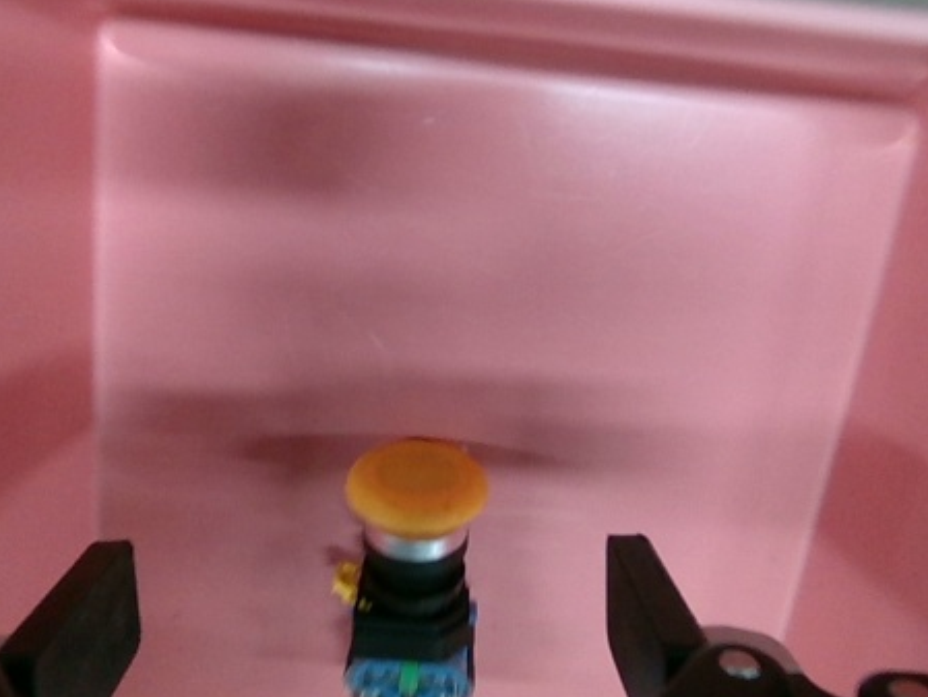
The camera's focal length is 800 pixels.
Q: Checking alignment with the pink bin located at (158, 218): does the arm go left or right? Tell me briefly.
A: The pink bin is positioned to the gripper's left.
Q: How much more must the gripper move forward for its fingers to be level with the pink bin? In centimetres, please. Use a full sentence.
A: The approach-axis offset between the TCP and the pink bin is 6.6 cm.
Q: Should the gripper go up or down in the onboard camera view so it's aimed squarely at the pink bin? Use a full sentence.
A: From the wrist cam's viewpoint, getting the tool on the pink bin means going up.
